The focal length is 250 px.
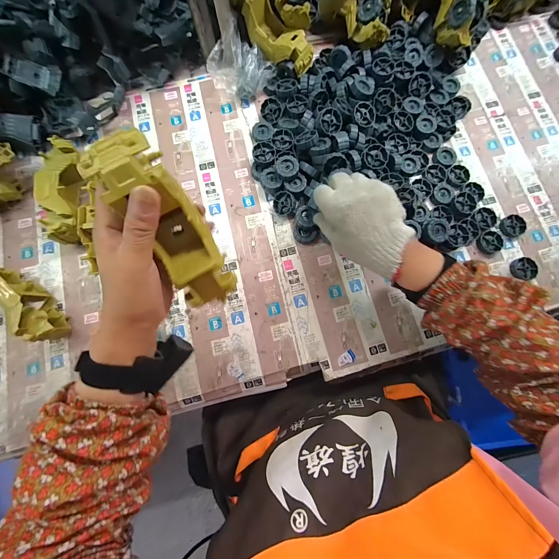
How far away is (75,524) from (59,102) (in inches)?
24.19

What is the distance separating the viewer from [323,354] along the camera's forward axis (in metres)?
0.39

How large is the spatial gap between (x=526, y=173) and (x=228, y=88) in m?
0.56

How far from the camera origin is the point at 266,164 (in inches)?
16.70

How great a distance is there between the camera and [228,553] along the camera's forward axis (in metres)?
0.22

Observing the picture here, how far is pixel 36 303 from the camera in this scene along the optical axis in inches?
16.17

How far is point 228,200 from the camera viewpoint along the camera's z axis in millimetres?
436

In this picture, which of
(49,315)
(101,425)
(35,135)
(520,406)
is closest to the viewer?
(101,425)

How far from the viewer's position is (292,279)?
412mm

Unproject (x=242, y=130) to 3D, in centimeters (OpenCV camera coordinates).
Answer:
(-6.5, -27.1, 45.7)

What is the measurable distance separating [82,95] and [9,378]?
0.51 meters

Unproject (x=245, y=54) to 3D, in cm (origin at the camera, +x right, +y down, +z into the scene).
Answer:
(-5.9, -39.1, 43.4)

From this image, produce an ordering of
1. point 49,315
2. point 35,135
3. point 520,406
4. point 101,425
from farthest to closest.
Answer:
point 35,135
point 49,315
point 520,406
point 101,425

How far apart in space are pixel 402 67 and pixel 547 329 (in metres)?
0.49

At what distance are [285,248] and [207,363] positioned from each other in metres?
0.22

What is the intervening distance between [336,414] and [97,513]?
261 millimetres

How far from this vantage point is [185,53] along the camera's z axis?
0.48 metres

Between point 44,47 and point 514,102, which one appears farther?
point 514,102

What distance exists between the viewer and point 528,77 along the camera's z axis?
1.574 feet

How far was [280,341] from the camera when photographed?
1.293 ft

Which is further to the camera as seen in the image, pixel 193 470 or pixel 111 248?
pixel 193 470

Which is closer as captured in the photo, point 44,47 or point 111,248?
point 111,248

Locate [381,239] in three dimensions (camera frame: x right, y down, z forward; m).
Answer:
(0.125, -0.049, 0.302)
